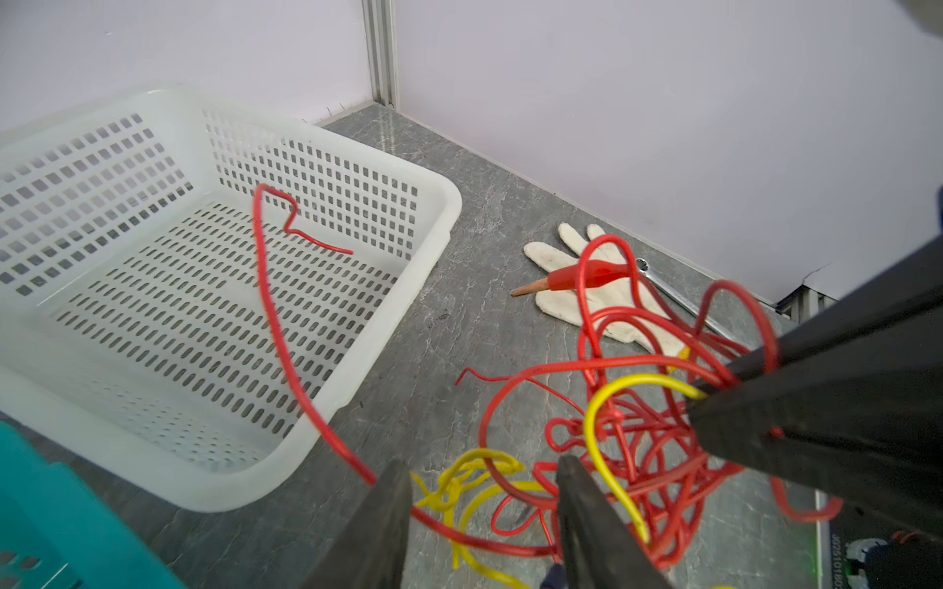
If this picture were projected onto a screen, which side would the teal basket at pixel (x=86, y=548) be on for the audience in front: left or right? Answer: Left
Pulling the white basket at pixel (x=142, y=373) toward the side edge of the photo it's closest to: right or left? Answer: Left
